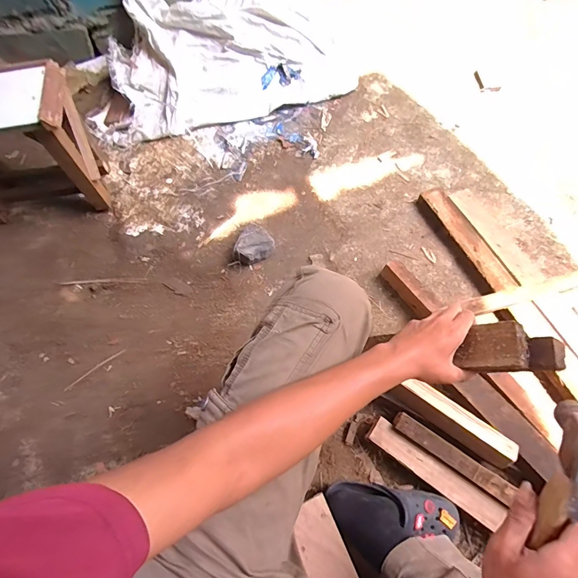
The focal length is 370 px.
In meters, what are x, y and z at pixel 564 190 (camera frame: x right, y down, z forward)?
(0.788, -0.281, 1.044)

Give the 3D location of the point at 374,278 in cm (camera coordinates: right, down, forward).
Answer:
(22.1, -2.5, 94.5)

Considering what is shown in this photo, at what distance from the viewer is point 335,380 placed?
41.1cm

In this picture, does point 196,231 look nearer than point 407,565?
No

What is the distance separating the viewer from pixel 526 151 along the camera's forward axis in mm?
1089

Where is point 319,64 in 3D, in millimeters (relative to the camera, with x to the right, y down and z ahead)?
(99, -729, 1199)

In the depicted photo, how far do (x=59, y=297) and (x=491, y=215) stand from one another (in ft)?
3.815

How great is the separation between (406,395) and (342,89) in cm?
99.5

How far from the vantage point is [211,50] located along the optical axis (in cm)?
117.3

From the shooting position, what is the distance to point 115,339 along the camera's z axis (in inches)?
36.13

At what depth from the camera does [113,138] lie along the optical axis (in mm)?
1154

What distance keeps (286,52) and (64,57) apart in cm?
99.8

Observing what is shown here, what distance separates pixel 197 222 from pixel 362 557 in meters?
0.845

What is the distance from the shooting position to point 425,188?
1.043m

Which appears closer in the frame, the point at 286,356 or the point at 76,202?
the point at 286,356

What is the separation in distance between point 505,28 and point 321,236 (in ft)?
3.612

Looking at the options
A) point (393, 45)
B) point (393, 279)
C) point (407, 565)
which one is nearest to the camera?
point (407, 565)

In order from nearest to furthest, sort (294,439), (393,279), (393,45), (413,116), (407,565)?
(294,439) < (407,565) < (393,279) < (413,116) < (393,45)

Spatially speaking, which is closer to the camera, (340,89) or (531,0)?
(340,89)

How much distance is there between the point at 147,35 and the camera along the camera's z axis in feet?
3.877

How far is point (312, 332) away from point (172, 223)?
28.37 inches

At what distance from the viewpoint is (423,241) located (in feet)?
3.223

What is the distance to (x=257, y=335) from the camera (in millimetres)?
486
